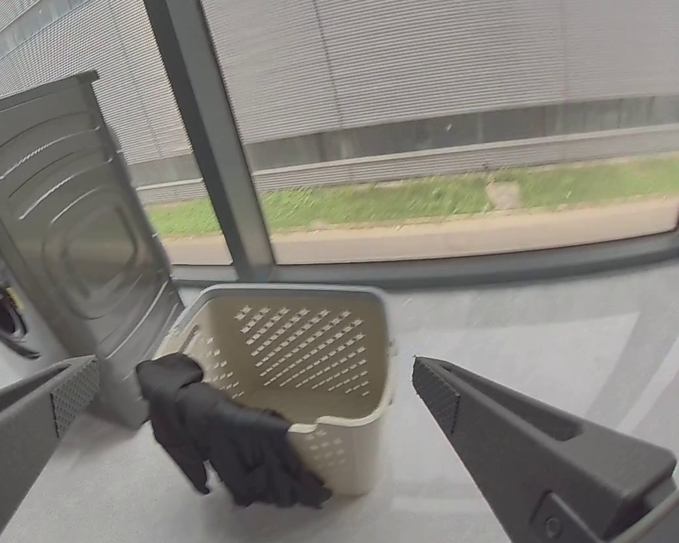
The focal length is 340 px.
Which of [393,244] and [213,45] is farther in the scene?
[393,244]

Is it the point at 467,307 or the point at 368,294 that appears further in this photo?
the point at 467,307

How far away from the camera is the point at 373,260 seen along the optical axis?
44.84 inches

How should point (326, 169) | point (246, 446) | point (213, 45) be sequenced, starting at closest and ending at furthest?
point (246, 446), point (213, 45), point (326, 169)

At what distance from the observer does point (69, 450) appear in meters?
0.702

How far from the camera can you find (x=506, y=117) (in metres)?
0.803

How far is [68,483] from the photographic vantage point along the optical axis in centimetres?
63.2

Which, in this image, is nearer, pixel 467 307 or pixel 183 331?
pixel 183 331

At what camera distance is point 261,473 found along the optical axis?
504 millimetres

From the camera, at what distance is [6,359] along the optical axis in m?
0.779

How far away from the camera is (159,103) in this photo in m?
0.819

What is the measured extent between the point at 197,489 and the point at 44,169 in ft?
2.185

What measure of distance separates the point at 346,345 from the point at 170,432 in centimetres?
36.5

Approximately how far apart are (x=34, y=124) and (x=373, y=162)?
82.4cm

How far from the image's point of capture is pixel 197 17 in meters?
0.642

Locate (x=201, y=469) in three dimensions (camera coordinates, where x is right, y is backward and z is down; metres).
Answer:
(-0.208, -0.518, 0.346)

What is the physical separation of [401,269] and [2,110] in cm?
109.7

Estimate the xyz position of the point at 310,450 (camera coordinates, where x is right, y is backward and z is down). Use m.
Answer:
(-0.031, -0.483, 0.260)

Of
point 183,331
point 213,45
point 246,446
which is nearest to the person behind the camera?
point 246,446

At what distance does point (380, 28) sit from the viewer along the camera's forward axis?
2.234ft

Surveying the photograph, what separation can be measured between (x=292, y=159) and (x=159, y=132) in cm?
43.1

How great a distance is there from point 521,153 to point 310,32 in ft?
2.102

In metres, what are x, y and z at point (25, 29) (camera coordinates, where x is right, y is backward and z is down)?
(-1.082, -0.649, -0.824)
